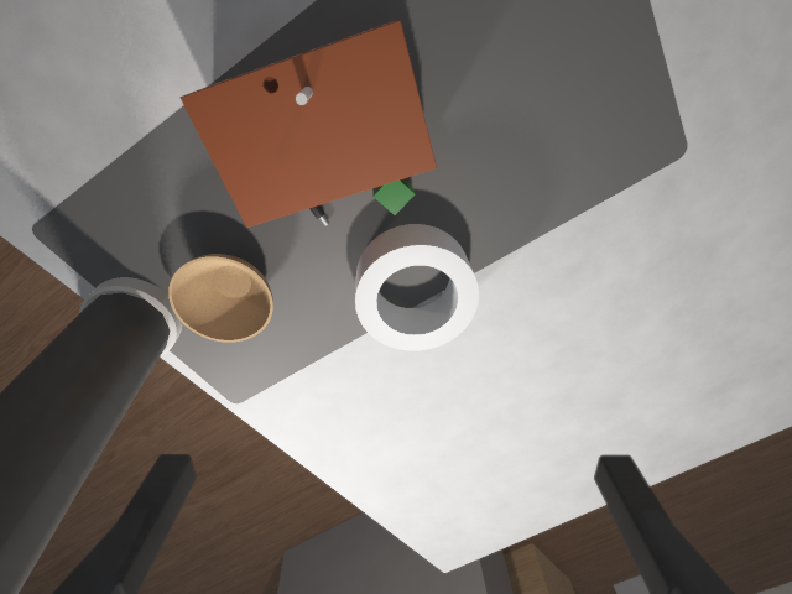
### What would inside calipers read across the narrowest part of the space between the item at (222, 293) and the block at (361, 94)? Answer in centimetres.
5.1

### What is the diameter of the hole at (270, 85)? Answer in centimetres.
1.0

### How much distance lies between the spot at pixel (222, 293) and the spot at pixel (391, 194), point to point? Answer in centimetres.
20.2

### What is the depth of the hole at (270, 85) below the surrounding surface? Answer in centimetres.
0.7

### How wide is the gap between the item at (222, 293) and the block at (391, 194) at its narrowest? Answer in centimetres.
12.4

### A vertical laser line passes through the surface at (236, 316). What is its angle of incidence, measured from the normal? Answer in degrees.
49

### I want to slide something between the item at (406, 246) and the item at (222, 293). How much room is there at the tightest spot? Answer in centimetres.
7.7

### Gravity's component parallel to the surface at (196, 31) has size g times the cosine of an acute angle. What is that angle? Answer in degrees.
90

